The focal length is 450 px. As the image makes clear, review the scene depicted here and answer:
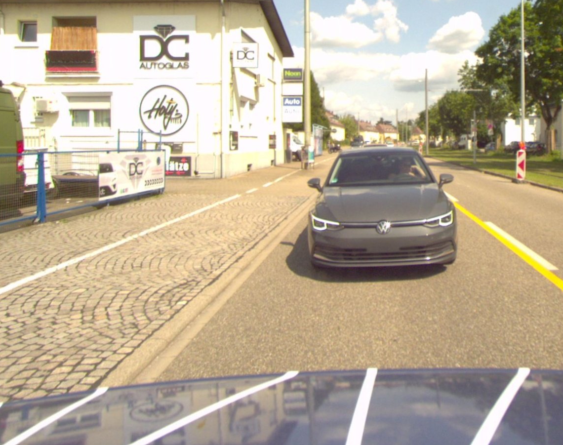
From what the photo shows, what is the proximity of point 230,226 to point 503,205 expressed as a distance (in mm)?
6555

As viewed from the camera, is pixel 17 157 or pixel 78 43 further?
pixel 78 43

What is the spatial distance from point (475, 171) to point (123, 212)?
18431mm

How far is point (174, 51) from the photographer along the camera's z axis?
715 inches

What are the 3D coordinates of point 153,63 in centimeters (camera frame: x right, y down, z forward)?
(-490, -634, 1838)

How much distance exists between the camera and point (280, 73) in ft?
88.7

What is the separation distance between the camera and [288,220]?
32.3 ft

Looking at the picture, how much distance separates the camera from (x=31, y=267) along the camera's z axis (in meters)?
6.77

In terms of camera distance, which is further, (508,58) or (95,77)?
(508,58)

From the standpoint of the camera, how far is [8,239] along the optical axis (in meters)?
8.72

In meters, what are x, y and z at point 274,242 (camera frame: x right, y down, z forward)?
(-0.04, 0.30, 7.91)

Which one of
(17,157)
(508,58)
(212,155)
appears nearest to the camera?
(17,157)

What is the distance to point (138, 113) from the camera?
62.1ft

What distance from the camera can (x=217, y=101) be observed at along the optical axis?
59.8 ft

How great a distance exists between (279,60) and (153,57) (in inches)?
403

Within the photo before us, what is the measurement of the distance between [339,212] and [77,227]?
6.09 m

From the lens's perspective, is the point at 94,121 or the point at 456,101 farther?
the point at 456,101

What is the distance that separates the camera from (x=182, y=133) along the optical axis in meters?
18.7

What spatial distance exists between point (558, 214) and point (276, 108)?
1945cm

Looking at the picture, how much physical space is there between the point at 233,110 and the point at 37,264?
41.9 ft

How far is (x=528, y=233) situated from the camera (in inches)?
283

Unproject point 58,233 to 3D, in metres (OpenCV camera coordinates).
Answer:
(-3.74, 0.10, 8.98)

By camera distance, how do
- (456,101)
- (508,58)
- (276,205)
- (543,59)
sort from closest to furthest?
1. (276,205)
2. (543,59)
3. (508,58)
4. (456,101)
